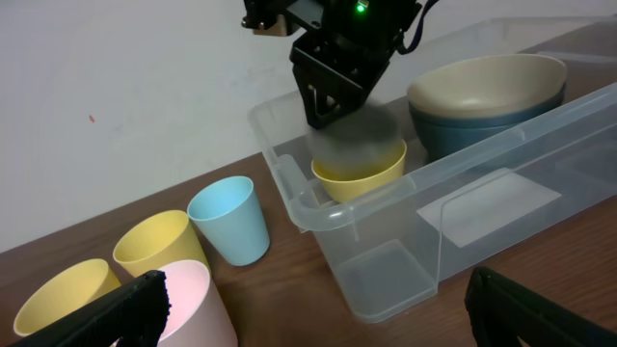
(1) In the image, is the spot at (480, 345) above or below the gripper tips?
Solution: The spot at (480, 345) appears below the gripper tips in the image.
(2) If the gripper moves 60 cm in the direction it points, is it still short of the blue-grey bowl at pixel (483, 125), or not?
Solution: No.
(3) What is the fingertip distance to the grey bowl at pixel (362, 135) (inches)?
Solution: The fingertips are 10.6 in from the grey bowl at pixel (362, 135).
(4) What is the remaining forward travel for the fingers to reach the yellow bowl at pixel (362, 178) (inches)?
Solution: Approx. 9.8 in.
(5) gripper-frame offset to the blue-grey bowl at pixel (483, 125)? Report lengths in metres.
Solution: Using the gripper's own axes, the move from the fingertips to the blue-grey bowl at pixel (483, 125) is 0.177 m right, 0.023 m down and 0.238 m forward.
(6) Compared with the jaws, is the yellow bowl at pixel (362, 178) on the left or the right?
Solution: Pretty sure it's right.
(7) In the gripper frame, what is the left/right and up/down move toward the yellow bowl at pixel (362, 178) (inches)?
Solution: The alignment correction needed for the yellow bowl at pixel (362, 178) in the end effector's frame is 2.3 in right and 3.5 in down.
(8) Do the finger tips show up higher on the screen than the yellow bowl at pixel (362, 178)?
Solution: No.
